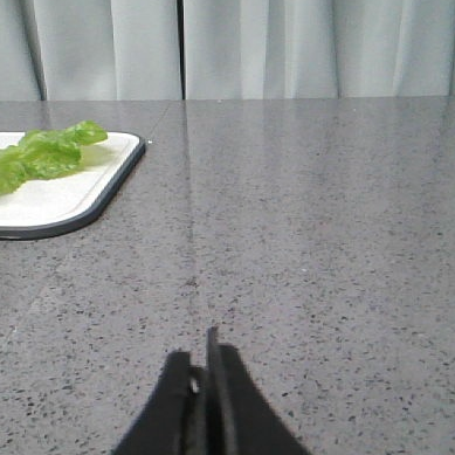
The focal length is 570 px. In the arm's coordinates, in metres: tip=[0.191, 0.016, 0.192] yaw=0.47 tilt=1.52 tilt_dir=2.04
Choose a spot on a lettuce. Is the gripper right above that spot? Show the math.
Lettuce: at (27, 159)
Spot straight below the gripper: below the picture
Gap right in the picture ≈ -0.147 m
Gap up in the picture ≈ 0.376 m
Picture right, in the arm's axes = (cos(yaw), sin(yaw)) = (cos(0.47), sin(0.47)) = (0.892, 0.453)
Picture up, in the arm's axes = (-sin(yaw), cos(yaw)) = (-0.453, 0.892)
Move = gap right · picture right + gap up · picture up = -0.147 · (0.892, 0.453) + 0.376 · (-0.453, 0.892) = (-0.301, 0.269) m
New position = tip + move = (0.191, 0.016) + (-0.301, 0.269) = (-0.110, 0.285) m
Length of the move = √((-0.301)² + 0.269²) = 0.404 m
Lined up (within 0.02 m)? 0.404 ≥ 0.02, so no
